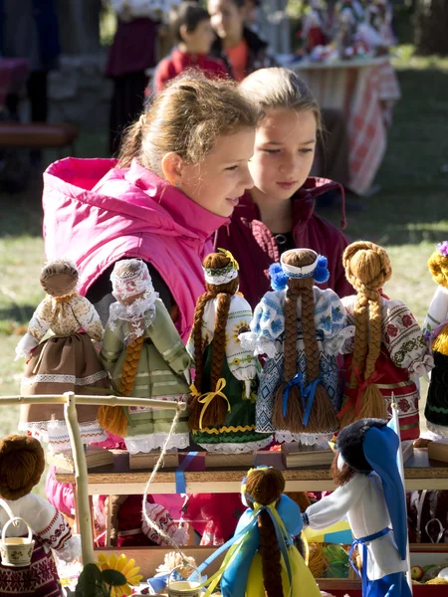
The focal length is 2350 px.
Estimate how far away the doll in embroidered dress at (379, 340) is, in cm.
265.8
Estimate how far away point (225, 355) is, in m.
2.667
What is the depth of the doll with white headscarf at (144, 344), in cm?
266.7
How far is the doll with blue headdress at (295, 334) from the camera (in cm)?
263.8
